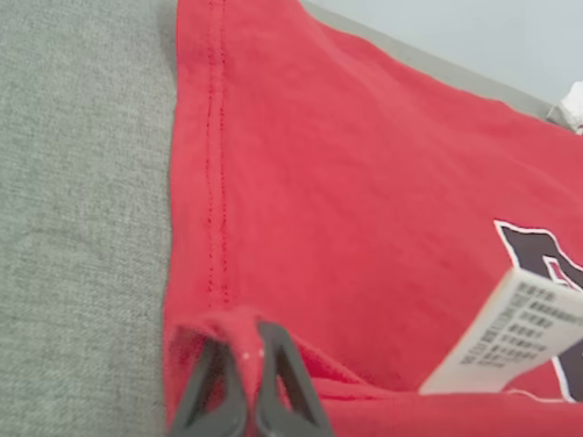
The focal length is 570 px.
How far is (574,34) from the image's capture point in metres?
0.616

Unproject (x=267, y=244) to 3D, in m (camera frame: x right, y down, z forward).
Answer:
(-0.007, 0.008, 0.177)

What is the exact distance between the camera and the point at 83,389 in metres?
0.119

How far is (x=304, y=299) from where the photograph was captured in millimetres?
167

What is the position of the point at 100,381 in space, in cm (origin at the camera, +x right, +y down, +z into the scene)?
(-4.4, 3.7, 12.2)

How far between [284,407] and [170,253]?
3.34 inches

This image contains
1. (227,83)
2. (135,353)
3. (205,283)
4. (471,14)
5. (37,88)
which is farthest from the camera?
(471,14)

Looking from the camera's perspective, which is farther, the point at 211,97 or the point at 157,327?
the point at 211,97

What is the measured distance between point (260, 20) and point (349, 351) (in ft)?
0.481

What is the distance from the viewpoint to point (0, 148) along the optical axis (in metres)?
0.153

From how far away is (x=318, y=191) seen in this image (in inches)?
7.96

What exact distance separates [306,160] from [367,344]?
0.074m

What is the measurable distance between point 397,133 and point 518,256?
0.227 feet

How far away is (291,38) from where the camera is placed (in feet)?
0.796

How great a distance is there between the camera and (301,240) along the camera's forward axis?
184mm

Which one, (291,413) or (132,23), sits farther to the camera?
(132,23)

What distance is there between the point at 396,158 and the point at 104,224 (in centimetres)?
12.2

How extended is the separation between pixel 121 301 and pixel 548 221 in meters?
0.209

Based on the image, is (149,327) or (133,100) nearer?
(149,327)

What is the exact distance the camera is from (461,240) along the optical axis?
21.5 centimetres

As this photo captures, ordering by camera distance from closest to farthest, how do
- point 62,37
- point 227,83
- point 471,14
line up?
1. point 62,37
2. point 227,83
3. point 471,14

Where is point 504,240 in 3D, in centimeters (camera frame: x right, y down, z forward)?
(8.5, 0.9, 23.7)

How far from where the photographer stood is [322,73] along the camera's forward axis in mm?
238
